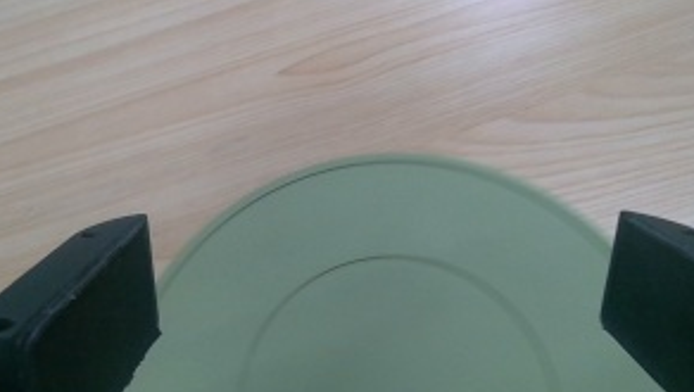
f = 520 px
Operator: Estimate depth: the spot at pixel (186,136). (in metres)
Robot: Around 0.195 m.
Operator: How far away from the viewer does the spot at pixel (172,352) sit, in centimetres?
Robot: The camera is 14.7 cm from the spot at pixel (172,352).
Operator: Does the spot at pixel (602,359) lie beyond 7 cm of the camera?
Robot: Yes.
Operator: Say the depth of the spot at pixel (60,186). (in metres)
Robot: About 0.188 m from the camera.
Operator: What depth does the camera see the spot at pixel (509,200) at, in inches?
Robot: About 6.5 in from the camera.
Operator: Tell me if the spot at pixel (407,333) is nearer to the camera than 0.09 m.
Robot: No.
